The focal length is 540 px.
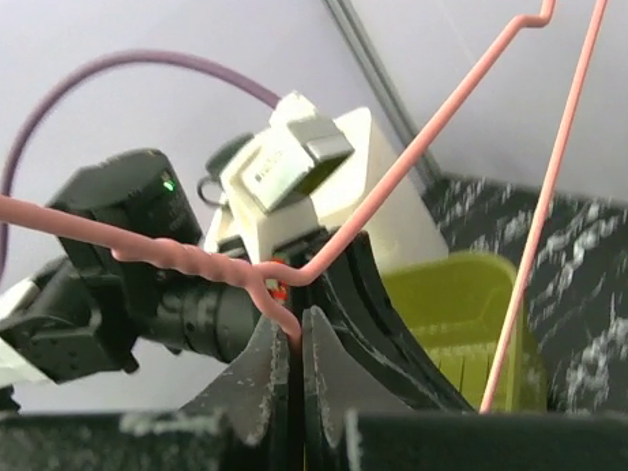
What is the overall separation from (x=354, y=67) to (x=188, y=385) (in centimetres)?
64.5

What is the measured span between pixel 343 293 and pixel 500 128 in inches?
27.44

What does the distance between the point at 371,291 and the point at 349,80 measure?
771 mm

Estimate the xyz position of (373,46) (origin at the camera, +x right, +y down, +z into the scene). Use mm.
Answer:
(106, -334, 953)

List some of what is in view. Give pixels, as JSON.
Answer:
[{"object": "pink hanger", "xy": [205, 259]}]

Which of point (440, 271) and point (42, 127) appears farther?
point (42, 127)

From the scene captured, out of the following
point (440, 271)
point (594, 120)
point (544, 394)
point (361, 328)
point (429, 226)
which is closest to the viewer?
point (361, 328)

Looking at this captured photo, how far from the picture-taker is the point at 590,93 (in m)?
0.680

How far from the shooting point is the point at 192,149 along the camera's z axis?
857mm

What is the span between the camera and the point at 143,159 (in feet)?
0.923

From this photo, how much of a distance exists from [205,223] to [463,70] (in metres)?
0.476

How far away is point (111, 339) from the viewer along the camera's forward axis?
0.310 m

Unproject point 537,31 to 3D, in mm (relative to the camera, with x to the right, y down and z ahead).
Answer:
(279, -255, 674)

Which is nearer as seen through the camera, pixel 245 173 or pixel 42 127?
pixel 245 173

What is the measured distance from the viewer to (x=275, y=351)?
106 mm

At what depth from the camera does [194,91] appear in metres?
0.843

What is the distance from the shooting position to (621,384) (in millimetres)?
569

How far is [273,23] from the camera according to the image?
0.886 meters
